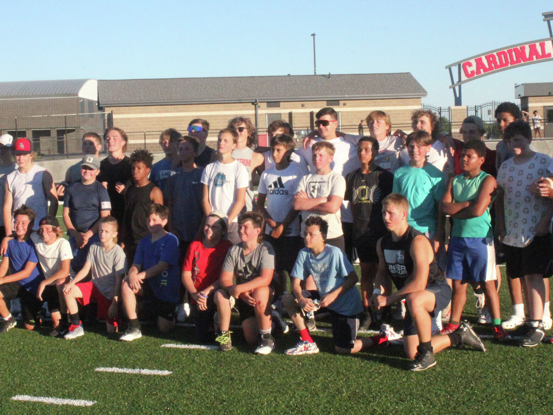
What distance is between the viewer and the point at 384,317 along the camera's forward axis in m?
5.82

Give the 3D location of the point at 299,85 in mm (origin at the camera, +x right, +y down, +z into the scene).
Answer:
(1354, -7255, 37641)

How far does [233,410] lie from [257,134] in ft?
80.5

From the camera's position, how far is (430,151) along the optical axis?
600 cm

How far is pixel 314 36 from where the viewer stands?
56944 millimetres

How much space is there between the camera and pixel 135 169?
19.8ft

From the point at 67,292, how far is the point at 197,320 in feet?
3.87

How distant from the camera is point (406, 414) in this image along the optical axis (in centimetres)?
363

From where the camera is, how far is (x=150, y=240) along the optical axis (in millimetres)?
5711

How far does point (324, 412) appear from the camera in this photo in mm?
3710

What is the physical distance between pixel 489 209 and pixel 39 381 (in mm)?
3809

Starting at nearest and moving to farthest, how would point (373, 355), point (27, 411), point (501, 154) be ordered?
point (27, 411)
point (373, 355)
point (501, 154)

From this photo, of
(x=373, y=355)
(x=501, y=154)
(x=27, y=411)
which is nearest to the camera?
(x=27, y=411)

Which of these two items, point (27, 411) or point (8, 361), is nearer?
point (27, 411)

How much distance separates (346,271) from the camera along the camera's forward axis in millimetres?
4857

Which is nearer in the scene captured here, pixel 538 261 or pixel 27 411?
pixel 27 411

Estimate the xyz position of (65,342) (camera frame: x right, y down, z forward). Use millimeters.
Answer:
(-1781, 1138, 5325)

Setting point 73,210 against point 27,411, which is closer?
point 27,411

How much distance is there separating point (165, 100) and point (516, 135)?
3237 centimetres

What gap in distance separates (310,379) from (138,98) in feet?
109

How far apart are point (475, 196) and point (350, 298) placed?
1.27 m

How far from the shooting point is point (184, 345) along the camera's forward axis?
519 centimetres

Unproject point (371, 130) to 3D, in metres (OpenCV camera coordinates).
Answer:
(0.92, -0.75, 6.14)
